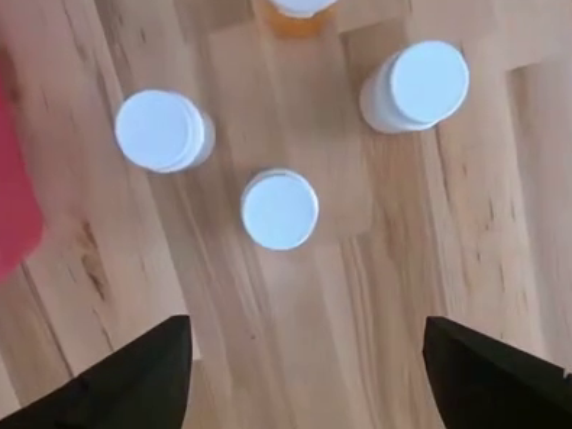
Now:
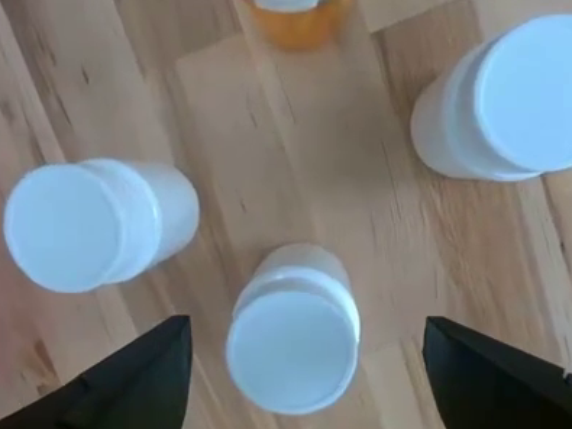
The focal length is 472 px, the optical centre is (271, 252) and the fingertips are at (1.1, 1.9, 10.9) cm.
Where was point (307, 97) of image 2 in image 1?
[294, 69]
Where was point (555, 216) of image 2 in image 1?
[442, 164]
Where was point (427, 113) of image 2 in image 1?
[369, 88]
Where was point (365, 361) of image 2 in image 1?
[316, 250]
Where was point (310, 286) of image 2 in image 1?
[295, 178]
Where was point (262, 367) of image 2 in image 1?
[264, 217]
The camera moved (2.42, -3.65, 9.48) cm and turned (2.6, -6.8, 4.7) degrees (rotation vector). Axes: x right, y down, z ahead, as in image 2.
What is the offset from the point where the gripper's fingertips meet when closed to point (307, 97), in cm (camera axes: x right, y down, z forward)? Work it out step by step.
Match in image 1: (294, 69)
Lens distortion: small
Without the rotation = (294, 69) rotated by (-2.6, 6.8, -4.7) degrees = (336, 88)
Shift in x = 336 - 307 = 29 px
Pixels from centre = 336 - 271 = 65 px
Depth = (focal length · move right - pixels from centre · move ahead) / shift = (472 · 2.42 - 65 · 9.48) / 29 = (1142.24 - 616.2) / 29 = 526.04 / 29 = 18.1 cm
Right of the camera = (x - centre x) · depth / focal length = (307 - 271) · 18.1 / 472 = 1.4 cm
Down from the camera = (y - centre y) · depth / focal length = (97 - 252) · 18.1 / 472 = -5.9 cm
From the fingertips = (right, down, depth) - fingertips = (1.4, -5.9, 18.1) - (1.1, 1.9, 10.9) = (0.3, -7.8, 7.2) cm
Would the fingertips close on that exact spot? no
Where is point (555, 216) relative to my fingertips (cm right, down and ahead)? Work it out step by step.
Match in image 1: (442, 164)
Lens distortion: small
Without the rotation = (442, 164) rotated by (-2.6, 6.8, -4.7) degrees = (499, 165)
Shift in x = 499 - 555 = -56 px
Pixels from centre = 499 - 271 = 228 px
Depth = (focal length · move right - pixels from centre · move ahead) / shift = (472 · 2.42 - 228 · 9.48) / (-56) = (1142.24 - 2161.44) / (-56) = -1019.2 / (-56) = 18.2 cm
Right of the camera = (x - centre x) · depth / focal length = (555 - 271) · 18.2 / 472 = 11.0 cm
Down from the camera = (y - centre y) · depth / focal length = (216 - 252) · 18.2 / 472 = -1.4 cm
From the fingertips = (right, down, depth) - fingertips = (11.0, -1.4, 18.2) - (1.1, 1.9, 10.9) = (9.9, -3.3, 7.3) cm
Would the fingertips close on that exact spot? no
